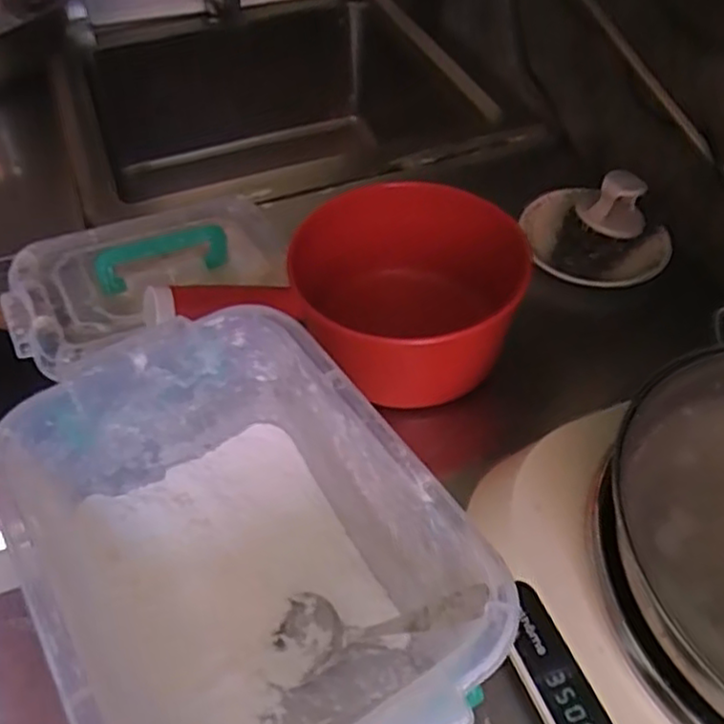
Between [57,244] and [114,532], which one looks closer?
[114,532]

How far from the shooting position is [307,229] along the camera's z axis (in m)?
0.591

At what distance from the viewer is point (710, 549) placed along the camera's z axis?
0.404 meters

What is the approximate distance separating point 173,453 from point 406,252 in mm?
307

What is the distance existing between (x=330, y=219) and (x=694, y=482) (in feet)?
1.146

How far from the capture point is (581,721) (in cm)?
38.9

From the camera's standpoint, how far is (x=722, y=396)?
44.7cm

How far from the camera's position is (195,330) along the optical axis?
0.430m

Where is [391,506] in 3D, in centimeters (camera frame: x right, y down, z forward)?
(1.6, 7.8, 37.4)

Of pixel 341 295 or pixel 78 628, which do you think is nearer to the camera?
pixel 78 628

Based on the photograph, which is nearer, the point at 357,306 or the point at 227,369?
the point at 227,369

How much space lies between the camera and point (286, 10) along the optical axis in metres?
1.280

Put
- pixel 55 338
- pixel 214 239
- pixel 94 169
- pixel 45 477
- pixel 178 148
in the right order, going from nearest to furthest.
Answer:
pixel 45 477 < pixel 55 338 < pixel 214 239 < pixel 94 169 < pixel 178 148

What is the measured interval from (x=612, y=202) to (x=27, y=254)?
0.549 m

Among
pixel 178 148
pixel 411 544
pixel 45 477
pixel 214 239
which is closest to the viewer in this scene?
pixel 411 544

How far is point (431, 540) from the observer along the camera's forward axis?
0.347 meters

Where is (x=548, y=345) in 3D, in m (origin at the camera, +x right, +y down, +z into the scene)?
(0.185, -0.017, 0.690)

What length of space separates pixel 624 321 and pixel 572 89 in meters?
0.301

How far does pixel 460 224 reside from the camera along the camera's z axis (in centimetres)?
68.1

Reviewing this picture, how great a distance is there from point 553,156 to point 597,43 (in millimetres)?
179

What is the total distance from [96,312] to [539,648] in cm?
43.1

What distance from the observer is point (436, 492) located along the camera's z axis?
348 mm

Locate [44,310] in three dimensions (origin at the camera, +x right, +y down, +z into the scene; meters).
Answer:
(-0.275, -0.044, 0.602)
